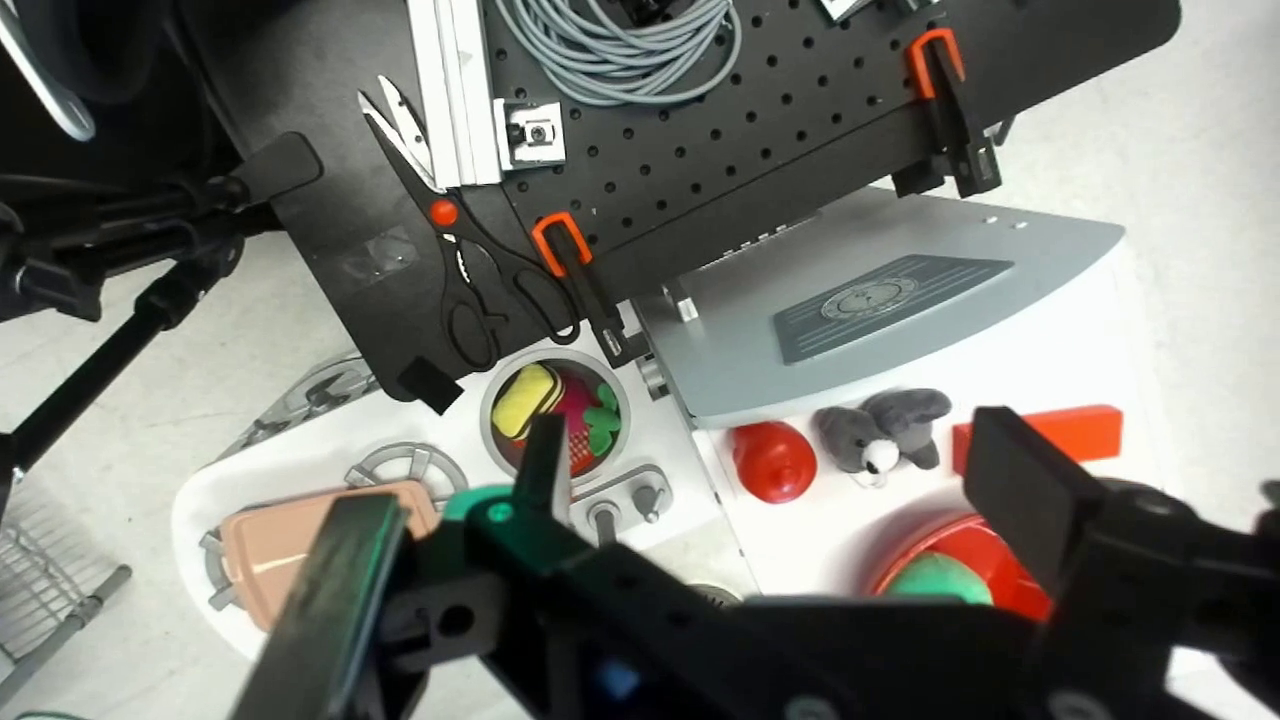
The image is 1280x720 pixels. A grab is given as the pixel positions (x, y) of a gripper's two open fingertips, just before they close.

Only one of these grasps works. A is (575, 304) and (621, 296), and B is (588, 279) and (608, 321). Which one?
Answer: A

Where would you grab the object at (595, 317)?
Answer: [[547, 289], [611, 266]]

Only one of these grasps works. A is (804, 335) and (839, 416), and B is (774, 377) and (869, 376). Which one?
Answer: A

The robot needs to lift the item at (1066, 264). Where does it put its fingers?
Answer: [[911, 293], [937, 371]]

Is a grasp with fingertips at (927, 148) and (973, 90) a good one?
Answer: Yes

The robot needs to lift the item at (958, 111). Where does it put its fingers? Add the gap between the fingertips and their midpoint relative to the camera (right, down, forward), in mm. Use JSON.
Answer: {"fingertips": [[918, 129], [991, 118]], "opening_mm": 48, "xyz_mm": [206, -153, 476]}

